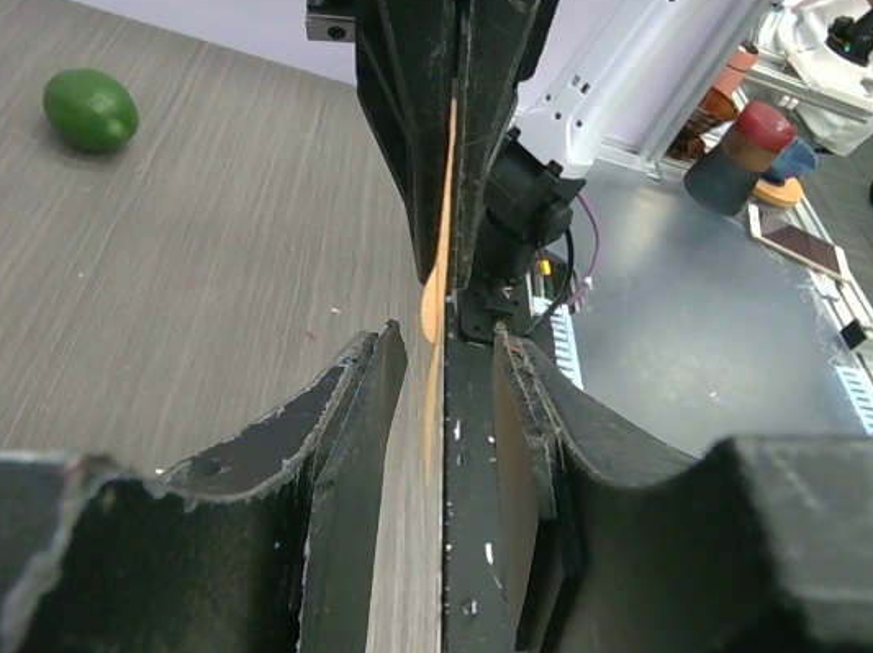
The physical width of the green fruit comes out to seventy-seven millimetres.
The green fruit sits five hundred thirty-two millimetres from the camera.
